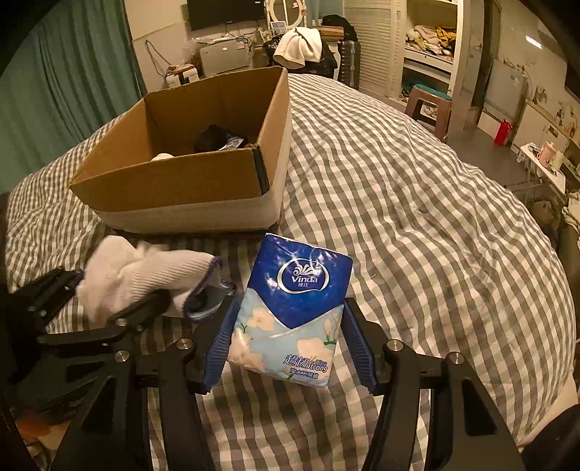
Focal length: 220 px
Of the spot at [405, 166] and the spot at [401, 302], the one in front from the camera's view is the spot at [401, 302].
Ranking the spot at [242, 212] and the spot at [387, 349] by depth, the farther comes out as the spot at [242, 212].
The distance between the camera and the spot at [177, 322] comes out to 17 cm.
